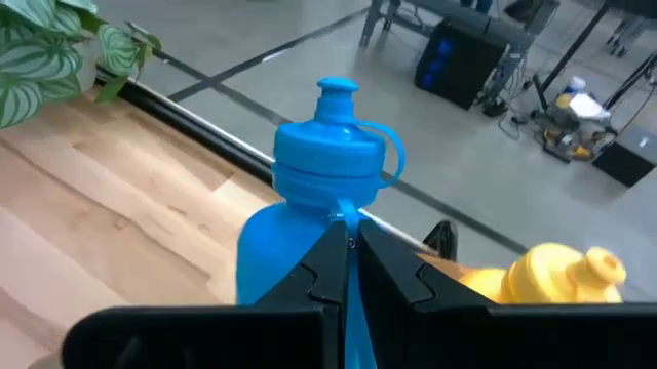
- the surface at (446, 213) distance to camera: 1715 millimetres.
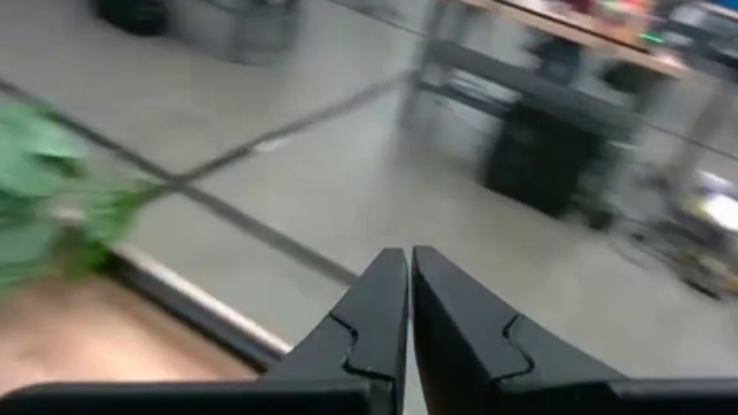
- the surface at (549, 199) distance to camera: 2633 millimetres.
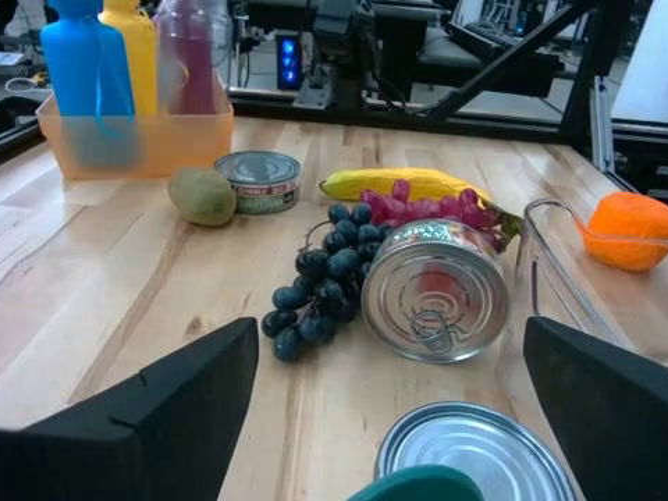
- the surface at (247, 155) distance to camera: 476 millimetres.
